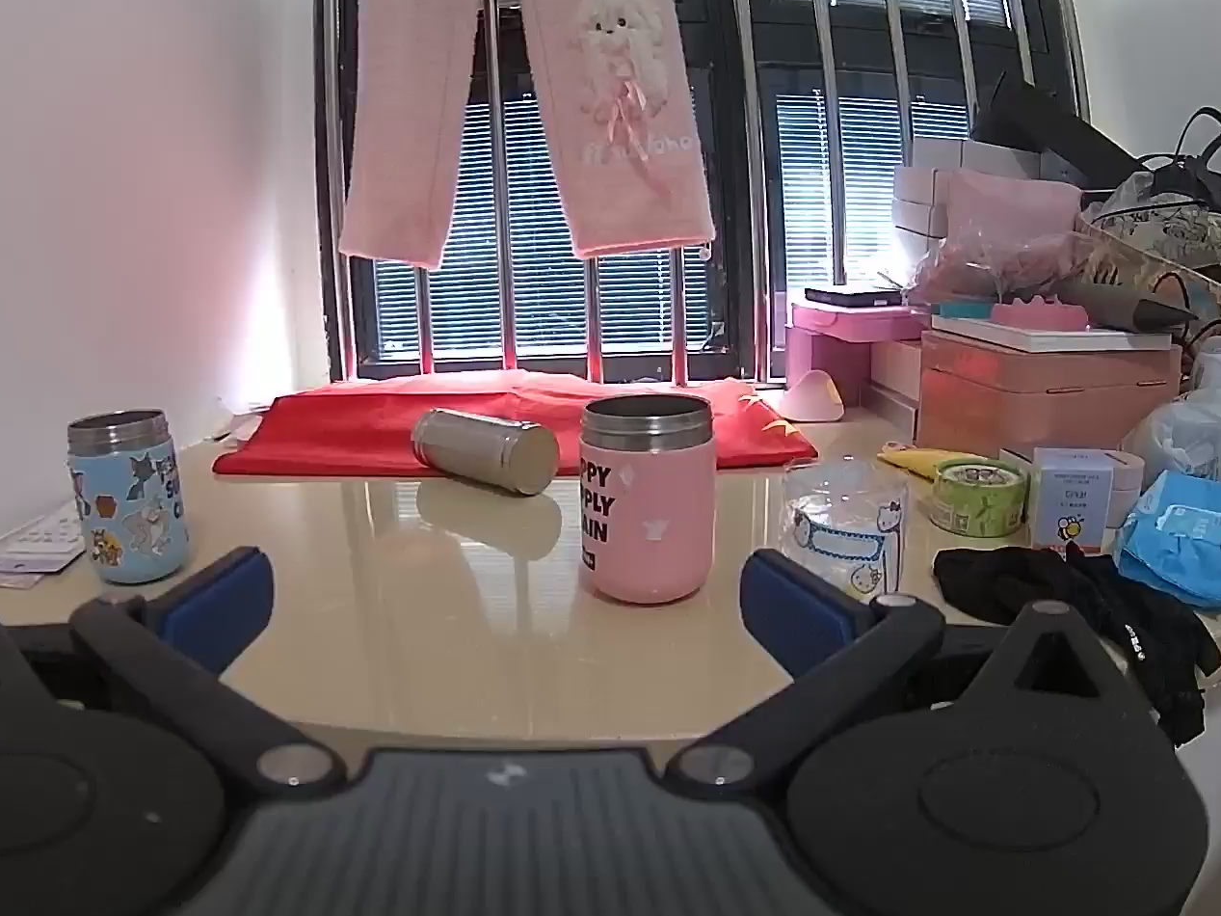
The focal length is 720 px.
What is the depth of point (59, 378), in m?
0.642
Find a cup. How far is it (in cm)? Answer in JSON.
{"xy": [649, 447], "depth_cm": 39.2}
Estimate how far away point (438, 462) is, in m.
0.707
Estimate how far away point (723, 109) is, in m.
1.052
